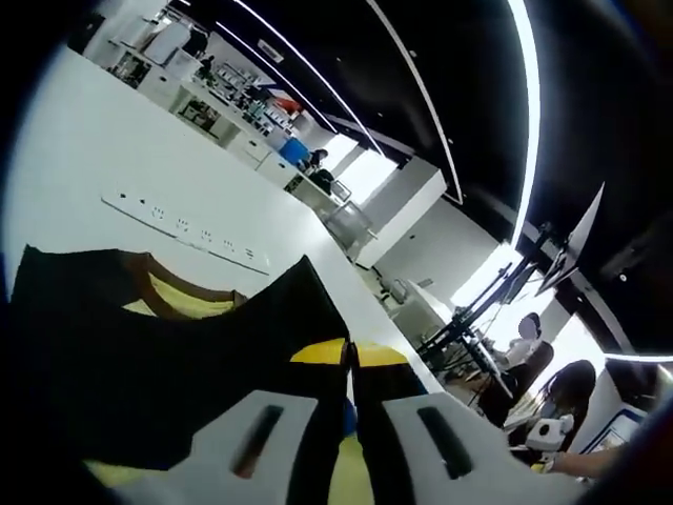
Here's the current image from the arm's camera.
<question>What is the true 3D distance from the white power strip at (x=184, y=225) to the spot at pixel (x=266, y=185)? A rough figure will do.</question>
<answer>Somewhere around 0.56 m.</answer>
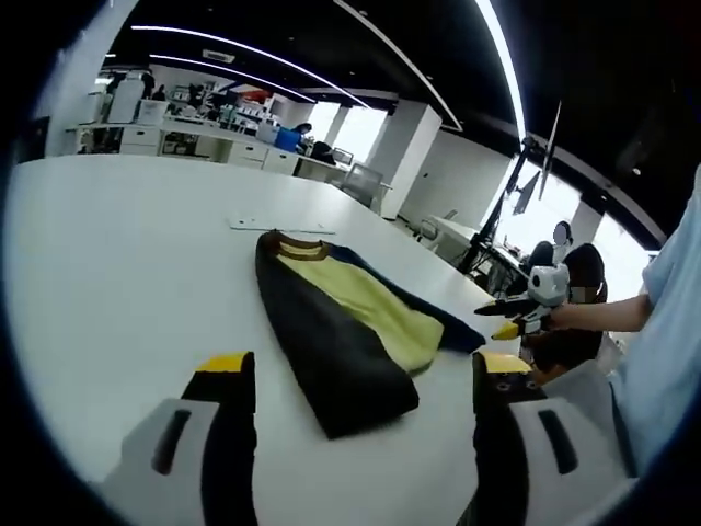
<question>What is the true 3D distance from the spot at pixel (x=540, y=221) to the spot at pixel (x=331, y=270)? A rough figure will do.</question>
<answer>Somewhere around 4.75 m.</answer>
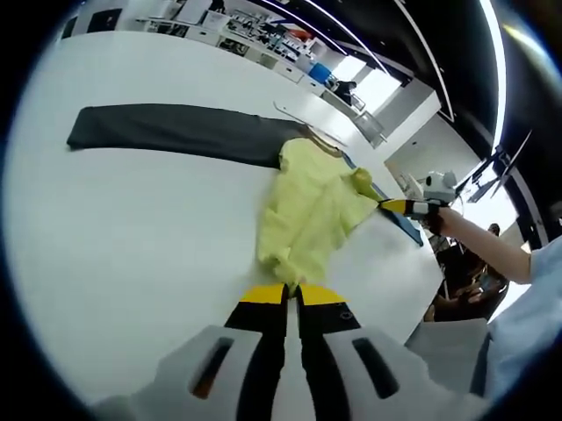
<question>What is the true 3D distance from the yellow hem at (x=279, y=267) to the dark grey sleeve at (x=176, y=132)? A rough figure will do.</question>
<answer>Somewhere around 0.20 m.</answer>
